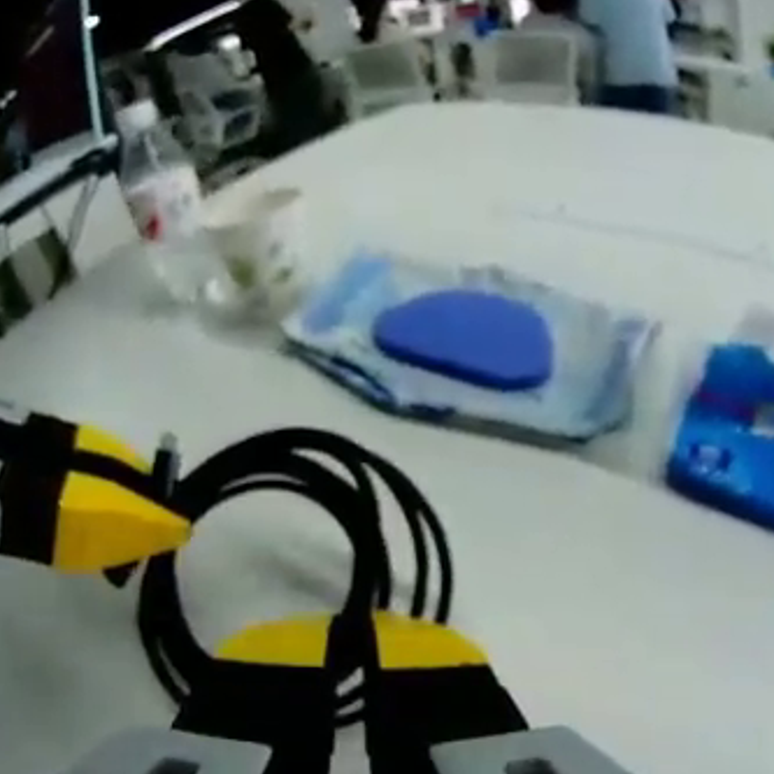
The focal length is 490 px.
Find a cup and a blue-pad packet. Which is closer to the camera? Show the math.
Cup: pixel (252, 231), depth ≈ 29.9 cm
Blue-pad packet: pixel (582, 400), depth ≈ 21.5 cm
Depths: 21.5 < 29.9
Answer: blue-pad packet
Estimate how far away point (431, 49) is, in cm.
287.2
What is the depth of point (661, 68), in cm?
159.6
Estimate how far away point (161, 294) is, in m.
0.44
